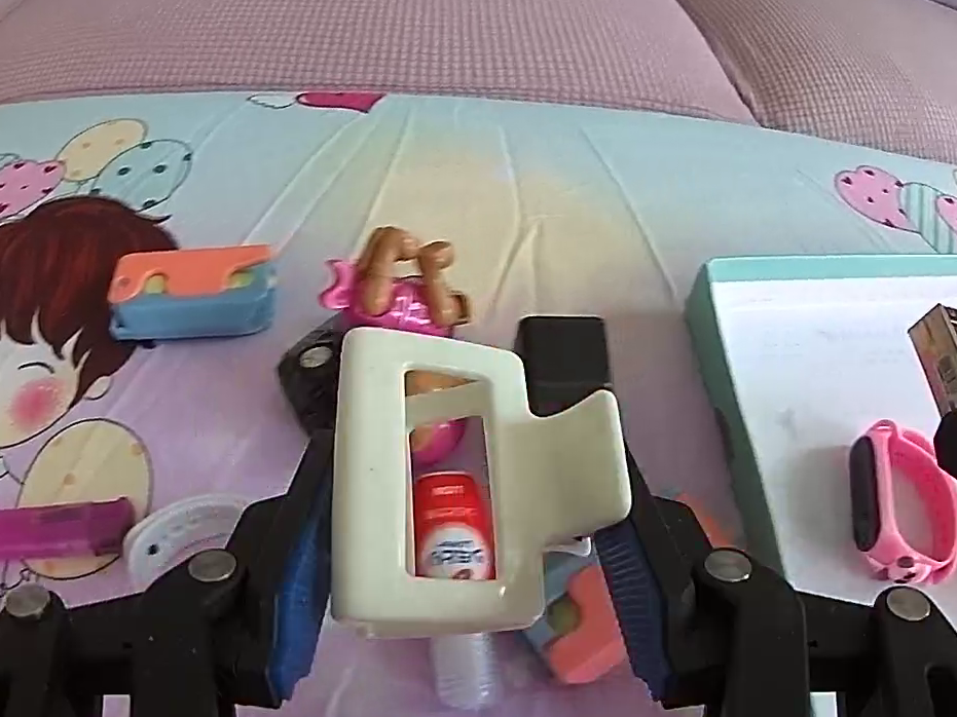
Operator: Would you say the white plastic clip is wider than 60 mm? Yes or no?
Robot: No
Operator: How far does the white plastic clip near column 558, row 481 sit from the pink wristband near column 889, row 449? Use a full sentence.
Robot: The direct distance between the pink wristband near column 889, row 449 and the white plastic clip near column 558, row 481 works out to 183 mm.
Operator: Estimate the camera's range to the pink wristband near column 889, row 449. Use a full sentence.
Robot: Seen from the camera, the pink wristband near column 889, row 449 lies at a depth of 200 mm.
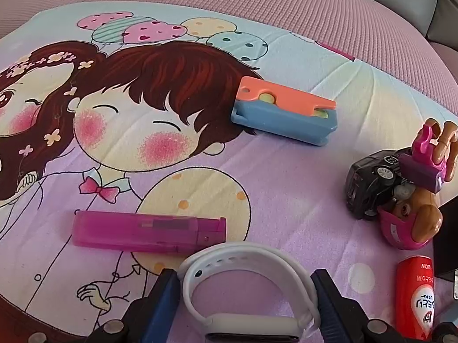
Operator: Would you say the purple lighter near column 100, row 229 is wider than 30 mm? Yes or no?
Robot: No
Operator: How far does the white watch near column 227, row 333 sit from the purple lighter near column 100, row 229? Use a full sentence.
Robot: The direct distance between the purple lighter near column 100, row 229 and the white watch near column 227, row 333 works out to 80 mm.
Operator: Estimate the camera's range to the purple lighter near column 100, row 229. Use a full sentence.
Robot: Seen from the camera, the purple lighter near column 100, row 229 lies at a depth of 122 mm.
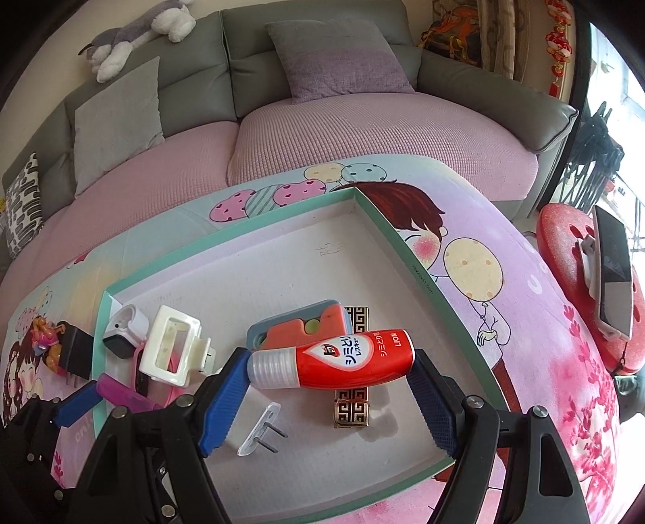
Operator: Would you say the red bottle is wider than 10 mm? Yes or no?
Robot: Yes
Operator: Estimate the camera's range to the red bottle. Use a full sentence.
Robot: Seen from the camera, the red bottle lies at a depth of 101 mm.
